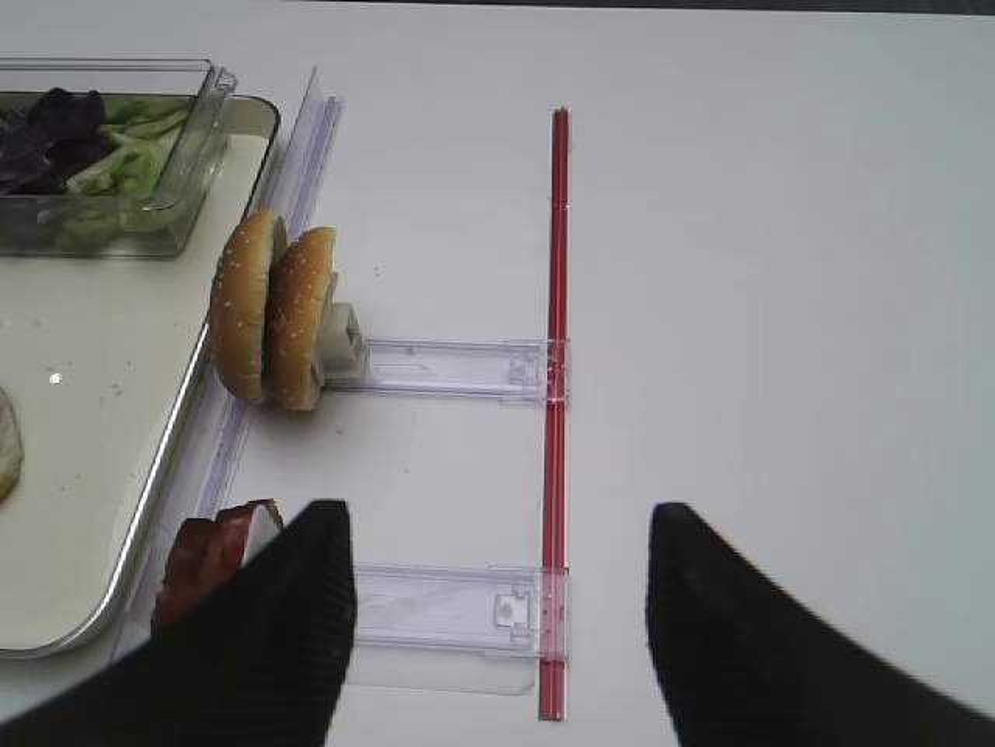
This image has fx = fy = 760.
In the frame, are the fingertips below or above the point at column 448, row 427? Below
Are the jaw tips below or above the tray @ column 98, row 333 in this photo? Below
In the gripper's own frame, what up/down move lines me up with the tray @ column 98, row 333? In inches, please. Down by 2.9 inches
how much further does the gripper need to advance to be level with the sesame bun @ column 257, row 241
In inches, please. Around 9.1 inches
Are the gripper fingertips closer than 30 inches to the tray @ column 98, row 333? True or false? True
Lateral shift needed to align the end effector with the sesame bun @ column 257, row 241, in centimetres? Left by 10.6 centimetres
